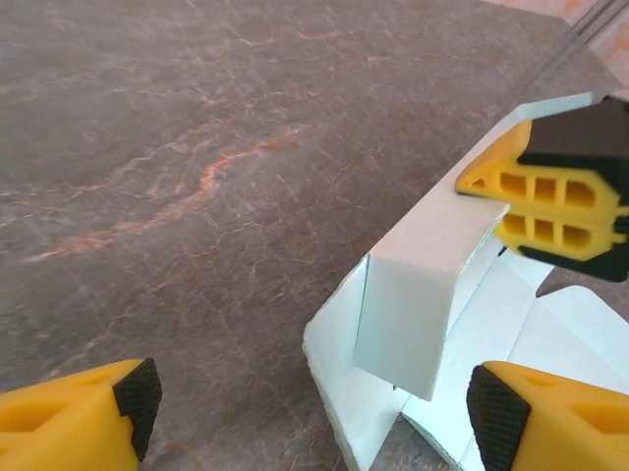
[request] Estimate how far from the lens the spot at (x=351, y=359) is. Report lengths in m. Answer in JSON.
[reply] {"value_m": 0.159}
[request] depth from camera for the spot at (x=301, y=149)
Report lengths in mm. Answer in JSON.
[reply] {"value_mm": 271}
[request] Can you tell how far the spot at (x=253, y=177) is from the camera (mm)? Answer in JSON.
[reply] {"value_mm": 244}
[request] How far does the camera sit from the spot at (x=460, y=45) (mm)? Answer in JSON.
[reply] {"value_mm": 445}
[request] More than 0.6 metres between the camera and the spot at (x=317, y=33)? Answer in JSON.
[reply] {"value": false}
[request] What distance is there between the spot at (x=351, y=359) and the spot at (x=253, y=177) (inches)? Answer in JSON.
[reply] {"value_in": 5.3}
